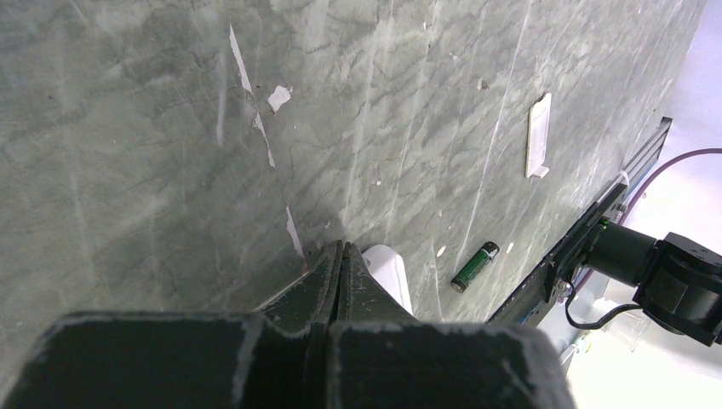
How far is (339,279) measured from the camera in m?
0.10

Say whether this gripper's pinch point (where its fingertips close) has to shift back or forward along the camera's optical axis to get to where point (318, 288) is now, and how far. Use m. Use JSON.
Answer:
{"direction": "back", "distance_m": 0.055}

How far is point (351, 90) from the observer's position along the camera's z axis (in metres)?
0.13

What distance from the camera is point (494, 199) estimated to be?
0.787 ft

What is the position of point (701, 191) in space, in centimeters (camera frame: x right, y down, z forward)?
(54.9, -2.5, 58.3)

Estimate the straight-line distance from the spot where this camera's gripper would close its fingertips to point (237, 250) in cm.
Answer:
4.5

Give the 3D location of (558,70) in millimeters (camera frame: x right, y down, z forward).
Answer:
(127, -87, 233)

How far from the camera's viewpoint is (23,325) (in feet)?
0.29

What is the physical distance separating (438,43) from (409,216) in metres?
0.08

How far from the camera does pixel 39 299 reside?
0.289 ft

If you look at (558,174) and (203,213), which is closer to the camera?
(203,213)

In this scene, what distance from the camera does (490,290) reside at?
0.997ft

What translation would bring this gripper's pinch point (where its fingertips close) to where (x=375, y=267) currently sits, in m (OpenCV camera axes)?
(0.012, 0.008, 0.006)

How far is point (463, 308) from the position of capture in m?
0.28

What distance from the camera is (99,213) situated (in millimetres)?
90

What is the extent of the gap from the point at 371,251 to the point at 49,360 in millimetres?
135

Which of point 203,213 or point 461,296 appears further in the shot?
point 461,296

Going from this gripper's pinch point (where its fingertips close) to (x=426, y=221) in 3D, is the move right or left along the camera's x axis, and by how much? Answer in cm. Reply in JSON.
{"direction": "right", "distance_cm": 4.1}

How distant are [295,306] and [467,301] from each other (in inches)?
8.77

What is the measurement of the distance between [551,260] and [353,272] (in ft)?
1.17

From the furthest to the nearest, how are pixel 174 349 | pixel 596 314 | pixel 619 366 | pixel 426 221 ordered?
pixel 619 366 > pixel 596 314 > pixel 426 221 > pixel 174 349

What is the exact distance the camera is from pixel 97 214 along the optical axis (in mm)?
89

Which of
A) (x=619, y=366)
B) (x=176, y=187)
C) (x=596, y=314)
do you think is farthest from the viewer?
(x=619, y=366)

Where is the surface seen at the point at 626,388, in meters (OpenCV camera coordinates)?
(0.613, 0.417, 0.837)

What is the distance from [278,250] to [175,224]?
39mm

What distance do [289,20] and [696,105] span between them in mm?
684

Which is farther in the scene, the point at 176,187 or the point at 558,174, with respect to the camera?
the point at 558,174
